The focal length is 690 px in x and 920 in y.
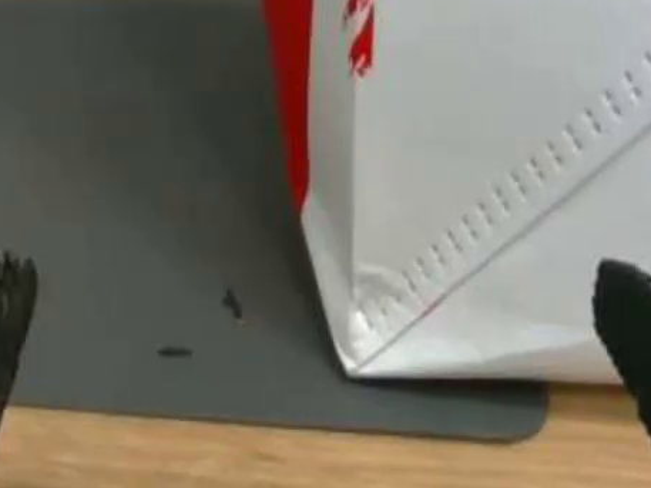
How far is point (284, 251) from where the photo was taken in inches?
10.58

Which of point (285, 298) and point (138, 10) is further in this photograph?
point (138, 10)

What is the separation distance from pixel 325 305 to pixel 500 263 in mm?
54

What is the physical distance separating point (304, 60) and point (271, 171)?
0.11 metres

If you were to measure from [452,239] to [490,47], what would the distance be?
0.138ft

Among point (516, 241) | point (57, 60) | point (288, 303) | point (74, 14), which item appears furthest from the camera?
point (74, 14)

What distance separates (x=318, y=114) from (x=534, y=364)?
8.6 centimetres

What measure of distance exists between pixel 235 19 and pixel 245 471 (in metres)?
0.34

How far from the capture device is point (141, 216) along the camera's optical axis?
28.5 centimetres

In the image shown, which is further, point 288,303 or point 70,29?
point 70,29

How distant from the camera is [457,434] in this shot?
0.685ft

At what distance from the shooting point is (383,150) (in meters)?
0.20

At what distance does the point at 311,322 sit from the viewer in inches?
9.37

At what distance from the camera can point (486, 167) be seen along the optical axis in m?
0.19

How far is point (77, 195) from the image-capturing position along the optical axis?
11.75 inches

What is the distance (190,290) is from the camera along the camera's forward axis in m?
0.25

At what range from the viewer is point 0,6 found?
52.5cm

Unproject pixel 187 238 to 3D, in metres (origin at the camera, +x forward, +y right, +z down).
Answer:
(0.274, -0.056, -0.002)

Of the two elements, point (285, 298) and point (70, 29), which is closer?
point (285, 298)

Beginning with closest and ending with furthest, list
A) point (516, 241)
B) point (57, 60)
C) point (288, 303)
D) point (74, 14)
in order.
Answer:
point (516, 241)
point (288, 303)
point (57, 60)
point (74, 14)

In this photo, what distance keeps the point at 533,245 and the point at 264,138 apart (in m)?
0.17

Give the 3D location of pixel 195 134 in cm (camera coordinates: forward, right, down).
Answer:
(34.2, -6.5, -4.1)

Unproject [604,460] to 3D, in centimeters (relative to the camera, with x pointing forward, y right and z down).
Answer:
(20.7, 8.1, 4.8)
